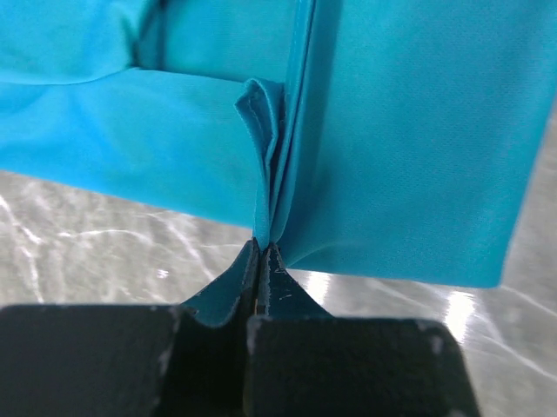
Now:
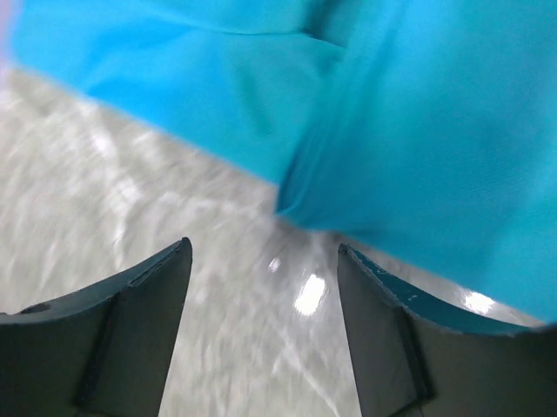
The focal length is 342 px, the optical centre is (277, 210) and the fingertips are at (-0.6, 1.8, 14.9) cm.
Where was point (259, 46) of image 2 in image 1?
[107, 89]
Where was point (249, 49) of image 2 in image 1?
[100, 93]
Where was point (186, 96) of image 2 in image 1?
[66, 148]
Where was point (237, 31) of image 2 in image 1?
[83, 80]
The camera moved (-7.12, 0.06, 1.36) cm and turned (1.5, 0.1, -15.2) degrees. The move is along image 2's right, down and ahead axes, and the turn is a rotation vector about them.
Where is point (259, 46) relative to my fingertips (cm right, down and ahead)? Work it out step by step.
Same point in image 1: (107, 89)
Lens distortion: small
Corrected for the turn = (107, 89) rotated by (-1.5, -0.1, 15.2) degrees = (144, 59)
Shift in x = 144 - 259 = -115 px
Pixels from centre = 144 - 277 = -133 px
Depth = (focal length * move right - pixels from centre * move ahead) / shift = (342 * (-7.12) - (-133) * 1.36) / (-115) = (-2435.04 - (-180.88)) / (-115) = -2254.16 / (-115) = 19.6 cm
Right of the camera ≈ -1.0 cm
Down from the camera ≈ -9.6 cm
From the fingertips = (right, down, depth) - fingertips = (-1.0, -9.6, 19.6) - (-0.6, 1.8, 14.9) = (-0.4, -11.4, 4.7) cm
Is that point where the fingertips would close? no
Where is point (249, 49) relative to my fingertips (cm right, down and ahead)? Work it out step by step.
Same point in image 1: (100, 93)
Lens distortion: small
Corrected for the turn = (100, 93) rotated by (-1.5, -0.1, 15.2) degrees = (136, 61)
Shift in x = 136 - 249 = -113 px
Pixels from centre = 136 - 277 = -141 px
Depth = (focal length * move right - pixels from centre * move ahead) / shift = (342 * (-7.12) - (-141) * 1.36) / (-113) = (-2435.04 - (-191.76)) / (-113) = -2243.28 / (-113) = 19.9 cm
Right of the camera = (x - centre x) * depth / focal length = (249 - 277) * 19.9 / 342 = -1.6 cm
Down from the camera = (y - centre y) * depth / focal length = (49 - 210) * 19.9 / 342 = -9.4 cm
From the fingertips = (right, down, depth) - fingertips = (-1.6, -9.4, 19.9) - (-0.6, 1.8, 14.9) = (-1.0, -11.2, 5.0) cm
Is that point where the fingertips would close? no
